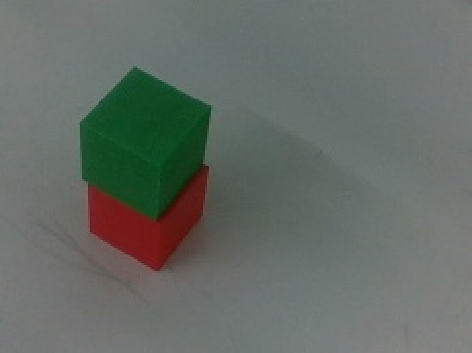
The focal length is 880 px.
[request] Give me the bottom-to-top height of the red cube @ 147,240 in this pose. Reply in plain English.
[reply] Its top is 4.8cm up.
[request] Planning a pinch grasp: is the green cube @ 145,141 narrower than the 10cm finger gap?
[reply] Yes.
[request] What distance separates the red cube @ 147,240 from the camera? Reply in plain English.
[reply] 49.8cm.
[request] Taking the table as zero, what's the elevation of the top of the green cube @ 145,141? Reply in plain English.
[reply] Its top is 10.1cm up.
